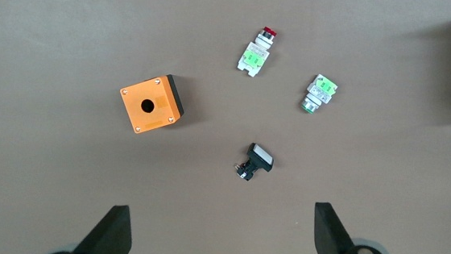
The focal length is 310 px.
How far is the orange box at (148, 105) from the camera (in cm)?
49.7
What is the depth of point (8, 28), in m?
0.550
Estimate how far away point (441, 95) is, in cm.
53.6
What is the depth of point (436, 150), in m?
0.552
